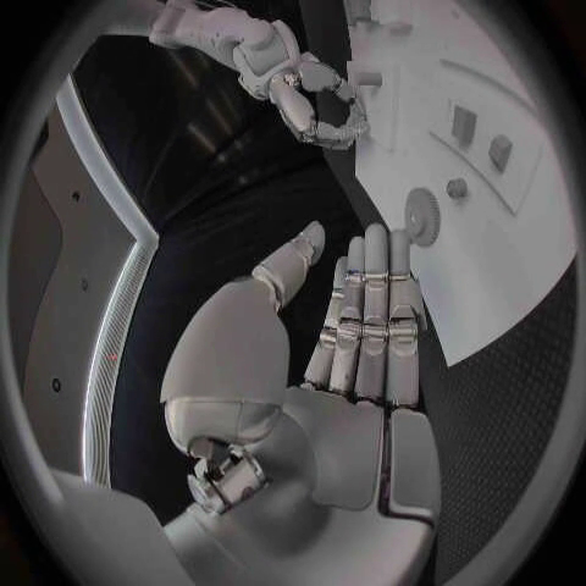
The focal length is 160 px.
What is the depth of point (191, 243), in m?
1.204
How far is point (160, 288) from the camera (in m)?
1.074
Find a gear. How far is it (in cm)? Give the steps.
Position in the image: (424, 215)
Edge pixels: (423, 187), (423, 247)
Span in pixels = 247 - 187 = 60 px
Actual span ≈ 6.2 cm
Depth = focal length · actual span / span in pixels = 160 · 6.2 / 60 = 16.5 cm
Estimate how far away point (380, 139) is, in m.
0.197
